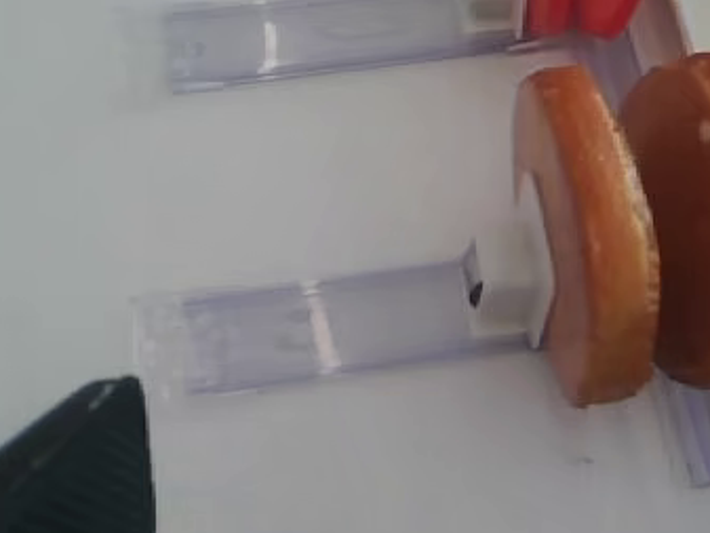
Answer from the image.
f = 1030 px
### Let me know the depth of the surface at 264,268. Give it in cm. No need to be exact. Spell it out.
Thirty-five centimetres.

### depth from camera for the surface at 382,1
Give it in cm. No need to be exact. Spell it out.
Thirty-nine centimetres.

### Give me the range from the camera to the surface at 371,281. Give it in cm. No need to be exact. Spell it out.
Thirty-four centimetres.

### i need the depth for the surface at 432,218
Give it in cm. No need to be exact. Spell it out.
Thirty-five centimetres.

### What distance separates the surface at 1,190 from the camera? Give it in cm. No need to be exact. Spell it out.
Thirty-six centimetres.

